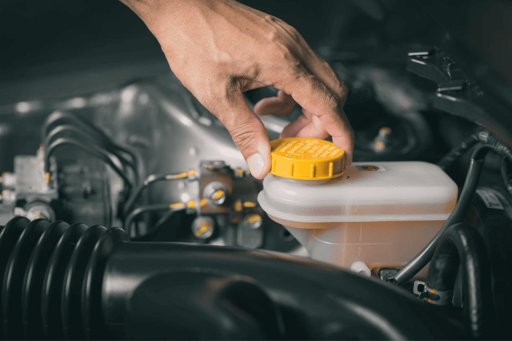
Question: The brake fluid reservoir cap near (306, 158) is how far from the brake fluid reservoir near (356, 203)?
Answer: around 0.046 m

Question: What is the maximum extent of the brake fluid reservoir cap near (306, 158)?
Answer: around 0.050 m

Question: the depth at the brake fluid reservoir cap near (306, 158)?
Answer: around 0.321 m

